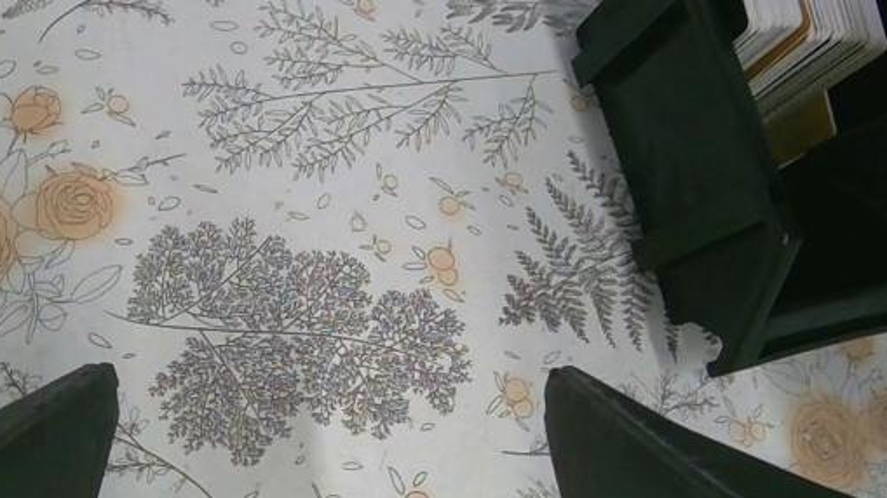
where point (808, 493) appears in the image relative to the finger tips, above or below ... below
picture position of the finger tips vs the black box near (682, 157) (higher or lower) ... lower
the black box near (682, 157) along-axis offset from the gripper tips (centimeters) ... 15.0
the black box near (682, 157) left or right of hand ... right
